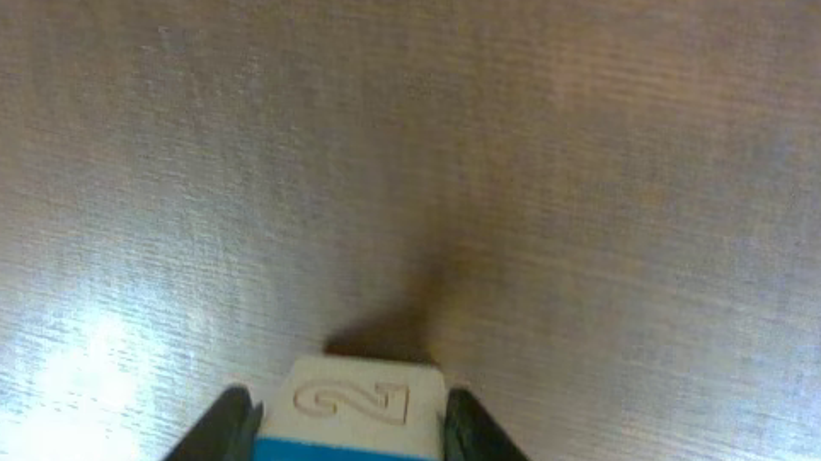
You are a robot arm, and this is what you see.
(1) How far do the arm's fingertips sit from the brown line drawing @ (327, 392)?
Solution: 0.005 m
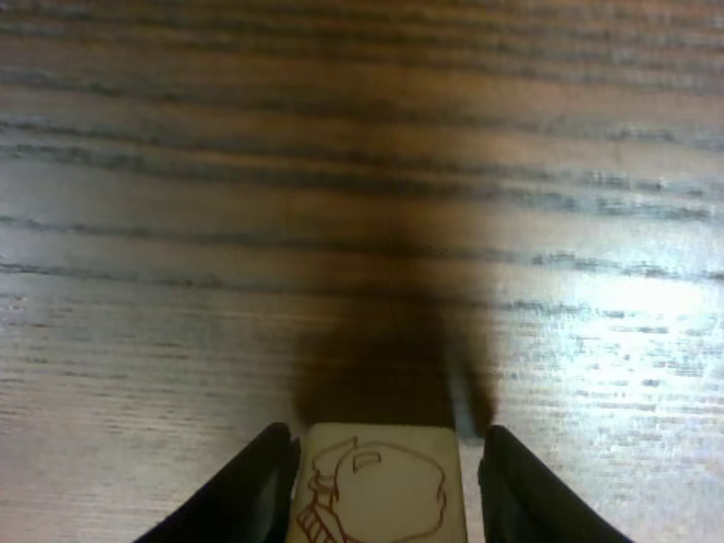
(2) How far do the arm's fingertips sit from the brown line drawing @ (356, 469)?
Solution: 0.011 m
